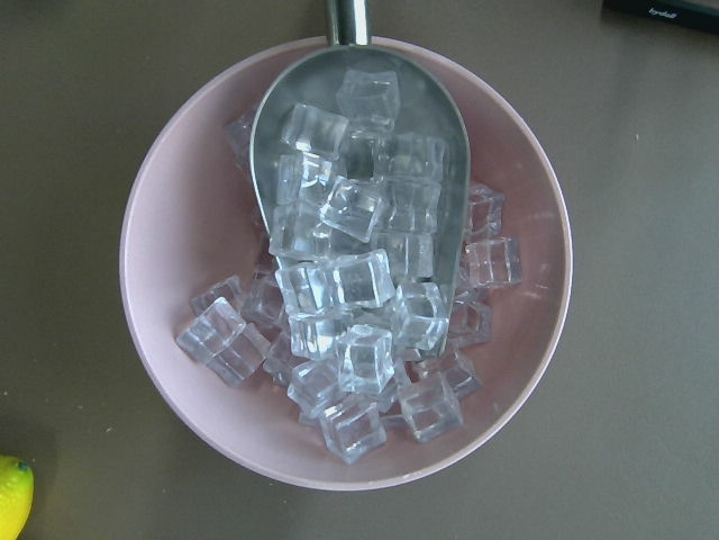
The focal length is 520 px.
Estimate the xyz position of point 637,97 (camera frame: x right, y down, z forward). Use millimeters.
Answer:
(169, -104, 317)

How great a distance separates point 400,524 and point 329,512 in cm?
4.4

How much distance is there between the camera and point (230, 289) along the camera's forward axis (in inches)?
11.10

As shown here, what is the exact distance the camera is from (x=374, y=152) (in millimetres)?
241

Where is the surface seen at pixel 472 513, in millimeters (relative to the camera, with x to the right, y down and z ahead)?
(68, 150, 317)

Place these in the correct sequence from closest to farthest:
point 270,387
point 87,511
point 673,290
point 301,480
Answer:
point 301,480 → point 270,387 → point 673,290 → point 87,511

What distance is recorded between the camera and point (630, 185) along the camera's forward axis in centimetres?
31.6

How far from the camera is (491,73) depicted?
323 mm

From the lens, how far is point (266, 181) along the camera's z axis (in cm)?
24.3

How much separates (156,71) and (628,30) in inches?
11.76

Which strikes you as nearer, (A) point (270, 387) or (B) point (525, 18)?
(A) point (270, 387)

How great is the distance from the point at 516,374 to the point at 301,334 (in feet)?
0.328

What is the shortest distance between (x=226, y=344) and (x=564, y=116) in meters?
0.241

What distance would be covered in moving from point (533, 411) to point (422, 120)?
0.627ft

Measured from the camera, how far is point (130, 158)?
0.338 metres

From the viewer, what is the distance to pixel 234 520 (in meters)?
0.327

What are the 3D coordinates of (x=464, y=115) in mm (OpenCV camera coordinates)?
(48, -71, 243)

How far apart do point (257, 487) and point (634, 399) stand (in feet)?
0.779

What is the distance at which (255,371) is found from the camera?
28.3 cm

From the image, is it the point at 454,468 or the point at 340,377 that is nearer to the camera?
the point at 340,377

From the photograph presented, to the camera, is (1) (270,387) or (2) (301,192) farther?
(1) (270,387)

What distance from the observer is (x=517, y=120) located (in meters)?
0.223

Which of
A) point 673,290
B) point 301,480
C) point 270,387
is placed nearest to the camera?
point 301,480
